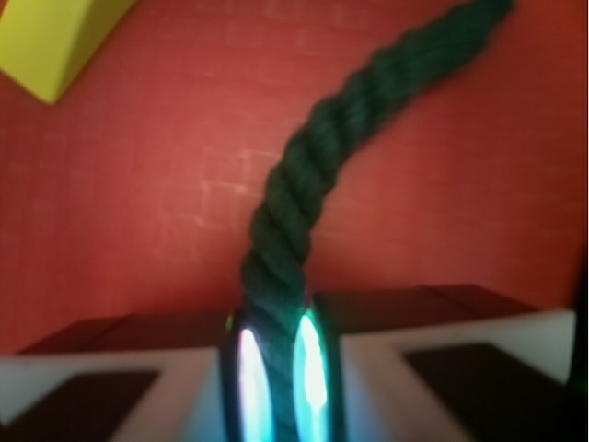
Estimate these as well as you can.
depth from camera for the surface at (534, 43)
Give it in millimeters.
95 mm
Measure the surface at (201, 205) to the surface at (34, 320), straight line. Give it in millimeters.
65 mm
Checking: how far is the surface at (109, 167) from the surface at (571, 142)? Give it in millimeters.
154 mm
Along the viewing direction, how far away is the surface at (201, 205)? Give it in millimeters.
92 mm
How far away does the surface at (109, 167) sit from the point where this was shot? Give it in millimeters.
91 mm
